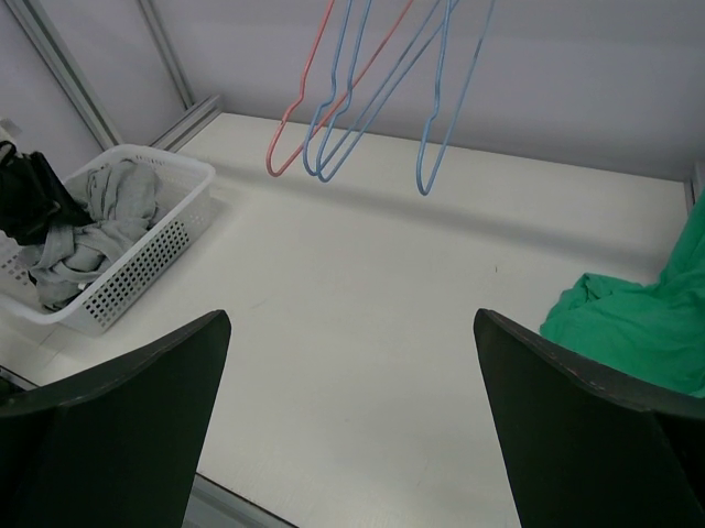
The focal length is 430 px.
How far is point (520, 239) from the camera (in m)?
0.68
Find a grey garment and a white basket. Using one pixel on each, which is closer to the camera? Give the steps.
Grey garment: pixel (116, 193), depth ≈ 66.4 cm
White basket: pixel (96, 308), depth ≈ 60.2 cm
Compare the depths: 60.2 < 66.4
Closer: white basket
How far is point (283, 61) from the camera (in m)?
0.92
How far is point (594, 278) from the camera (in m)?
0.58
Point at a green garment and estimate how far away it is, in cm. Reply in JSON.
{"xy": [642, 330], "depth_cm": 48.2}
